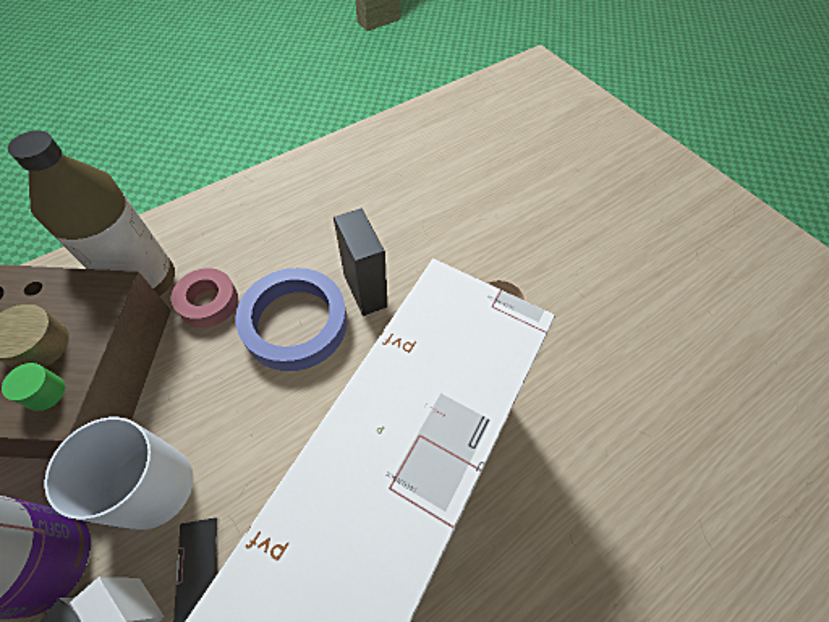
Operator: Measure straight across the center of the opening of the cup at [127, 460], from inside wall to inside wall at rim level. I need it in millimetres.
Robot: approx. 65 mm
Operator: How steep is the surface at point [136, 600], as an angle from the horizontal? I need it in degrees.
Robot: approx. 90 degrees
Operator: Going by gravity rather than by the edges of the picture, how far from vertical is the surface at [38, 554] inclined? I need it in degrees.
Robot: approx. 0 degrees
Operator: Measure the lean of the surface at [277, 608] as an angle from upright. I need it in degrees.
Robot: approx. 90 degrees
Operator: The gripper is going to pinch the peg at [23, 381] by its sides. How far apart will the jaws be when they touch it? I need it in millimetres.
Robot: approx. 29 mm
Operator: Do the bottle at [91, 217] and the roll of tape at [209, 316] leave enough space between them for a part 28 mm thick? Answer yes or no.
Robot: no
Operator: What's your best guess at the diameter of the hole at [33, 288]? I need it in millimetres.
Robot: approx. 15 mm
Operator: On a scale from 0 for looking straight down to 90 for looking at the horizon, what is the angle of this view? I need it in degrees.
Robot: approx. 30 degrees
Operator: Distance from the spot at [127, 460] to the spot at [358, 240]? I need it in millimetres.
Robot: approx. 274 mm
